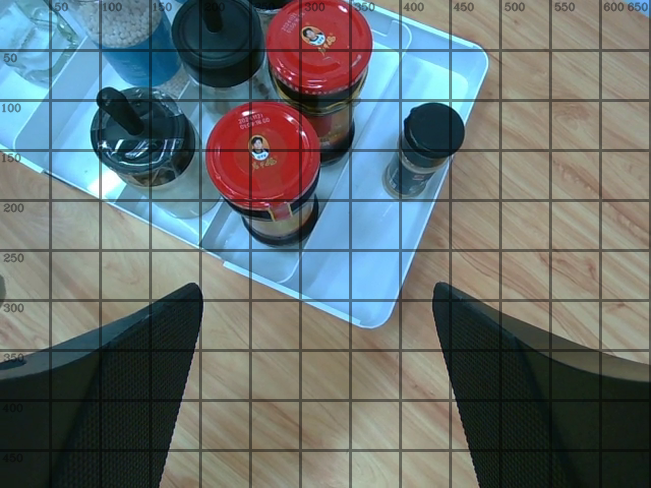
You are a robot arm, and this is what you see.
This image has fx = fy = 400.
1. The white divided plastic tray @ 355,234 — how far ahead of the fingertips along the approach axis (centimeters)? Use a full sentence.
The gripper's remaining advance to be level with the white divided plastic tray @ 355,234 is 15.6 cm.
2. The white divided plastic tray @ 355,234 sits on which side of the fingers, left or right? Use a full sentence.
From the hand's current position, the white divided plastic tray @ 355,234 is to the right.
